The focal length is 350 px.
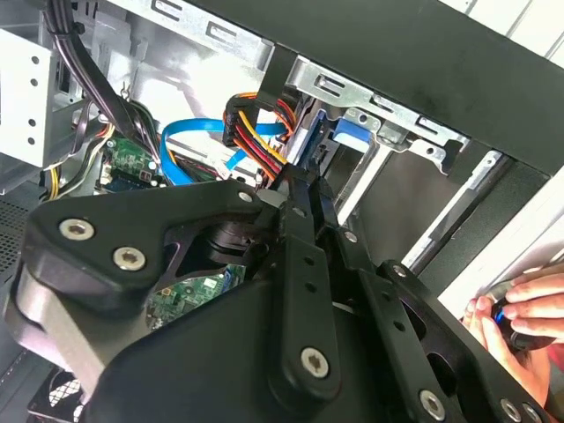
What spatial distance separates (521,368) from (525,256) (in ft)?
0.425

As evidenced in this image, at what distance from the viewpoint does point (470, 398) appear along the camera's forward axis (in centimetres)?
8.6

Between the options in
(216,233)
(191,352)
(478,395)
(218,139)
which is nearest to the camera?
(191,352)

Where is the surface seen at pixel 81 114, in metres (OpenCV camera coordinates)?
(-0.141, -0.067, 0.244)

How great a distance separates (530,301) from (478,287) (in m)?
0.055

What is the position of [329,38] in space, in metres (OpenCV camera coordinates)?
(0.018, -0.064, 0.129)

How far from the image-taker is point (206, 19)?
0.434 feet

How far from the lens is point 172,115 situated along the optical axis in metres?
0.329

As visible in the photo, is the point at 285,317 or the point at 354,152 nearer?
the point at 285,317

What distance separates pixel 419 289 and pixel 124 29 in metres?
0.247

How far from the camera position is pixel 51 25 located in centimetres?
16.6

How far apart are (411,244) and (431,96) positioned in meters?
0.111

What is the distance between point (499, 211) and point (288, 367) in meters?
0.142

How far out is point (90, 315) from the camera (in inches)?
2.68

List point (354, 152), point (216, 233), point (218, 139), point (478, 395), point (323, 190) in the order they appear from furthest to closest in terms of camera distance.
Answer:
point (218, 139) > point (354, 152) > point (323, 190) > point (216, 233) > point (478, 395)

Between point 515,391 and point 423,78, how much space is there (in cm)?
10.7

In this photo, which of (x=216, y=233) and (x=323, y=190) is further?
(x=323, y=190)

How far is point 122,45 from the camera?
0.242 meters

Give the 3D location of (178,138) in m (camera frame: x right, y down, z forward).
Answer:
(-0.099, -0.068, 0.336)

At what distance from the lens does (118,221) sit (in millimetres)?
80

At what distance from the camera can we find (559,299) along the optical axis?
34.0 cm

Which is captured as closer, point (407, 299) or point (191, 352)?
point (191, 352)

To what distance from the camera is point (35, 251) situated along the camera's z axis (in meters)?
0.067
